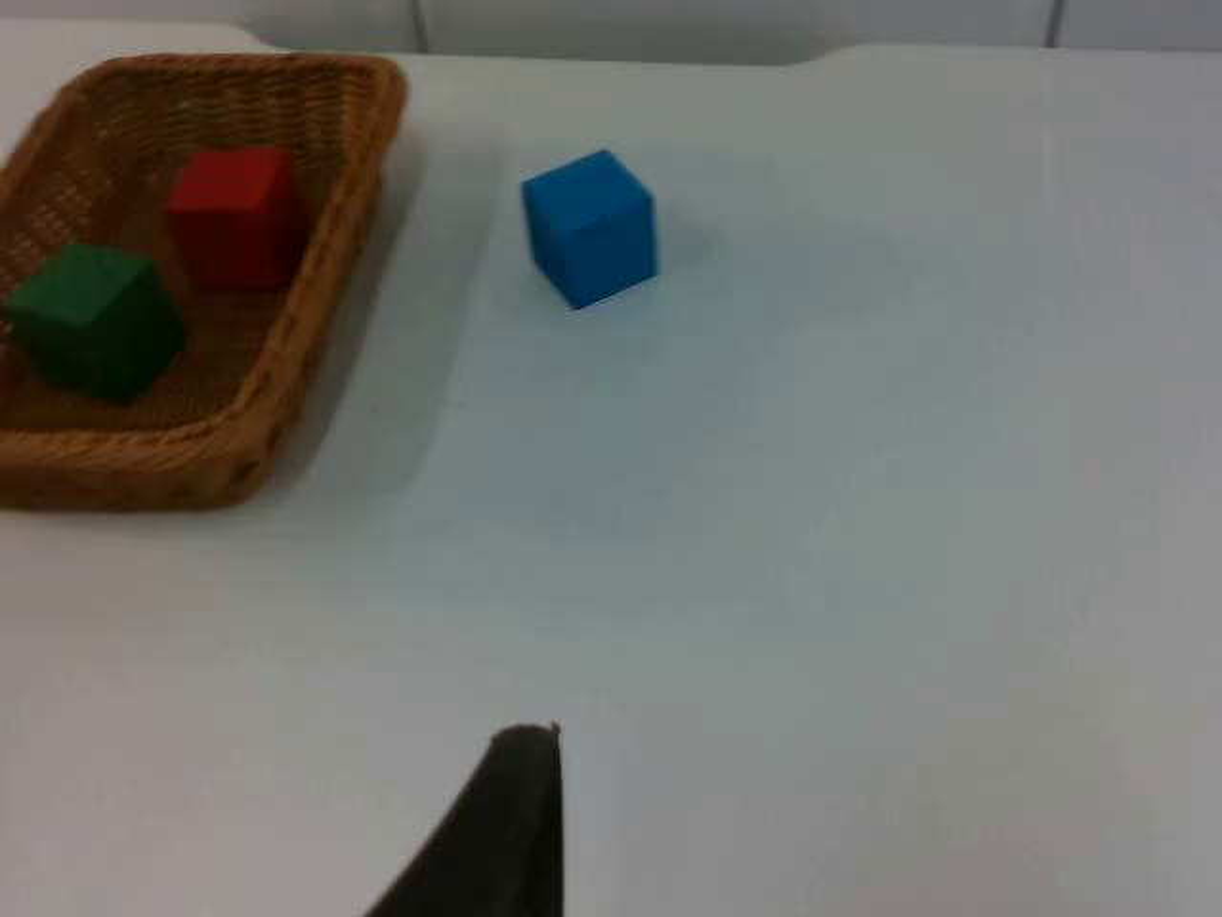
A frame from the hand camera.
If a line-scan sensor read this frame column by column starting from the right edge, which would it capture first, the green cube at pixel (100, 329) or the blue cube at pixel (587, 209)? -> the blue cube
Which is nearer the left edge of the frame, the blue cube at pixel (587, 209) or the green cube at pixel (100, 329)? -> the green cube
